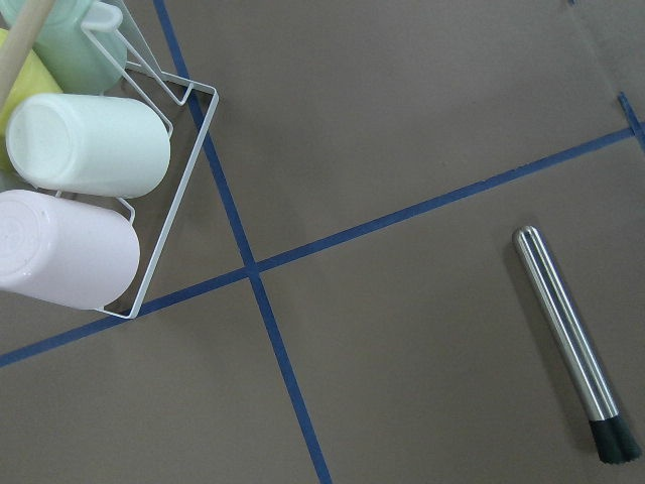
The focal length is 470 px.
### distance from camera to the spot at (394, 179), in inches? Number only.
17.5

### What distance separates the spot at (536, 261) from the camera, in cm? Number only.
41.9

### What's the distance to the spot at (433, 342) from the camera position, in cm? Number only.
41.8

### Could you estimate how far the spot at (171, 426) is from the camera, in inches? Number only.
15.7

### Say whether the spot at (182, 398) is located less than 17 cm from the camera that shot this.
No

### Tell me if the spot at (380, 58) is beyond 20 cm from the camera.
Yes

